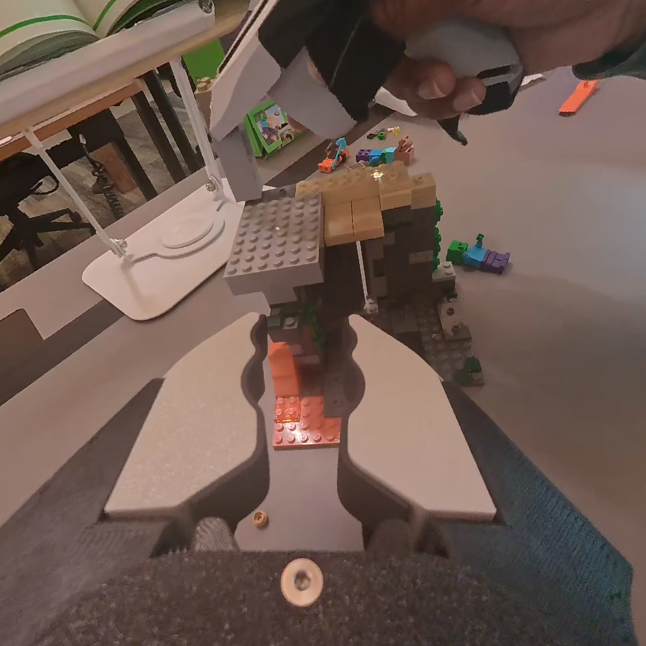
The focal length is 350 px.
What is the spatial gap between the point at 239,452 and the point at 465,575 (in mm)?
45

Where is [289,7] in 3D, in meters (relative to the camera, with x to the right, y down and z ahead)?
(-0.012, -0.111, 0.130)

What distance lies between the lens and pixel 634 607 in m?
0.14

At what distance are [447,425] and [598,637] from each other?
0.04 metres

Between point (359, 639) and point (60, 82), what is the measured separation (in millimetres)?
345

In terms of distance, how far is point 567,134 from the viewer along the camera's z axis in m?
0.38

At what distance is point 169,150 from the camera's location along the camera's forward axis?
71.44 inches

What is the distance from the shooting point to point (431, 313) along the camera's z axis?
9.90 inches

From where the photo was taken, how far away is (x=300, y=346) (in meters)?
0.20

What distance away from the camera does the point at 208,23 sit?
303 millimetres

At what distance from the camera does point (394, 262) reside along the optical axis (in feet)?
0.80

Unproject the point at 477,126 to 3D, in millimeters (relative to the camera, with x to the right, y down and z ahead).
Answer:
(179, -226, 429)

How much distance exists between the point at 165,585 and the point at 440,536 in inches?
1.73

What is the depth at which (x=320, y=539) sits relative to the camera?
17.0cm

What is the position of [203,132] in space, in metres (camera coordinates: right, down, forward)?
(-0.127, -0.197, 0.371)

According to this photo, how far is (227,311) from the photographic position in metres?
0.30

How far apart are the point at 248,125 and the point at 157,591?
0.52 m

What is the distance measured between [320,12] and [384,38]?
1.21 inches
